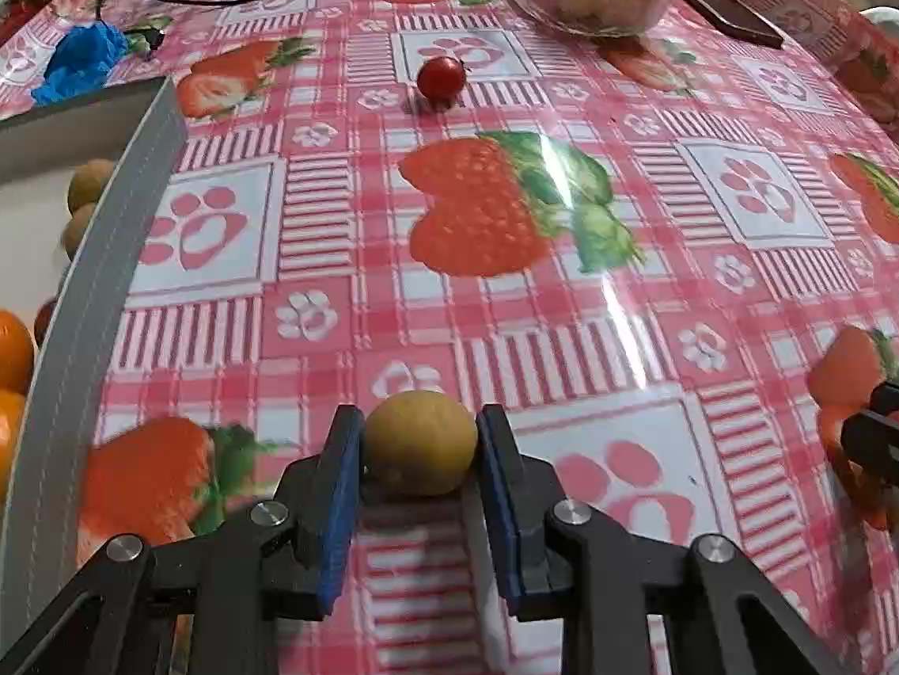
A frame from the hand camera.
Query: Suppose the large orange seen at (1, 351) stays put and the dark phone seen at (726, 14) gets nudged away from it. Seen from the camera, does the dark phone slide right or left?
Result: right
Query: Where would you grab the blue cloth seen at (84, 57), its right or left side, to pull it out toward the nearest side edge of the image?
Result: left
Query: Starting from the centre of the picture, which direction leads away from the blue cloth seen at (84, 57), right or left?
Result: right
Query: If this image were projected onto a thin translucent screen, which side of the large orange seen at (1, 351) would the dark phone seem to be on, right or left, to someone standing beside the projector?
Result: right
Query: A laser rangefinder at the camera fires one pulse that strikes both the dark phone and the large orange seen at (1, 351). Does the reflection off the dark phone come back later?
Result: yes
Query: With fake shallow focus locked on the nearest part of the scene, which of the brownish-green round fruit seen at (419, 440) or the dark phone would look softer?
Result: the dark phone
